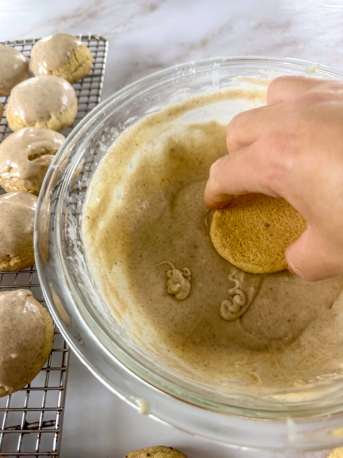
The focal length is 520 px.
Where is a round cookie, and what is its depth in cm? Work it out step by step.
Location: (255, 232)
Edges: (210, 236), (306, 226)
Span in pixels = √((306 − 210)² + (236 − 226)²) = 97 px
True span ≈ 5.8 cm
Depth = focal length × true span / span in pixels = 520 × 5.8 / 97 = 31.1 cm
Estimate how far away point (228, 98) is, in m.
0.379
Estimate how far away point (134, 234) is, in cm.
34.4
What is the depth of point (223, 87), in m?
0.375
